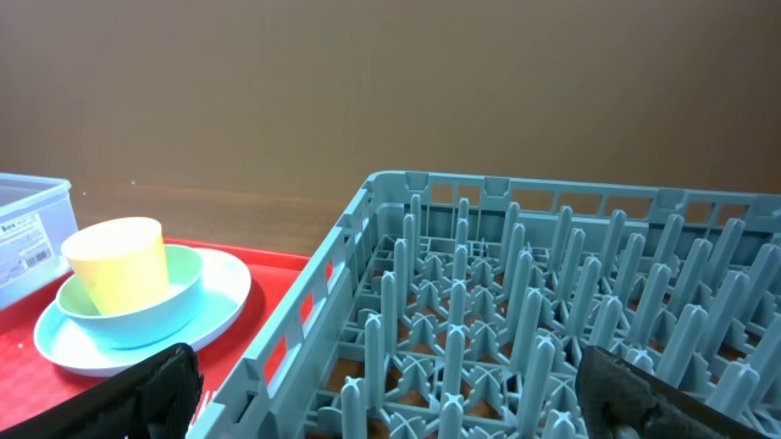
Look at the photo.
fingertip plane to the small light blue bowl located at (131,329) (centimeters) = 17.9
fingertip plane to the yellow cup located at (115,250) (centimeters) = 21.3
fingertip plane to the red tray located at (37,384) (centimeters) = 15.6
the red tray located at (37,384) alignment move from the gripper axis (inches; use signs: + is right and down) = (-11.0, 7.1)
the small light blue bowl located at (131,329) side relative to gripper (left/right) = left
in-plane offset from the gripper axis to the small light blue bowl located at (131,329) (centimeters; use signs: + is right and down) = (-20.9, 14.4)
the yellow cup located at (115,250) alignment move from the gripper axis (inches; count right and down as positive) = (-9.0, 3.5)
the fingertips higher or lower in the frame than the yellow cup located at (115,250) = lower
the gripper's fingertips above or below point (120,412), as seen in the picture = above
